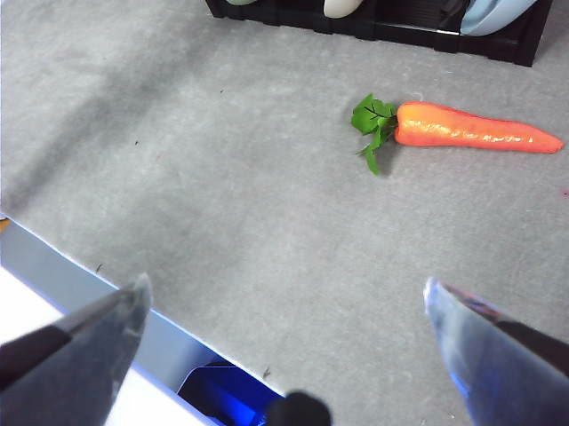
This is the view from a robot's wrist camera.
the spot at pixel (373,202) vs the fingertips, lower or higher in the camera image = Higher.
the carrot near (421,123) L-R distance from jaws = Right: 11.7 cm.
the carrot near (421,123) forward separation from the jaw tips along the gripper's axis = 24.8 cm.
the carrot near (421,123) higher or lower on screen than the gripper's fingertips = Higher.
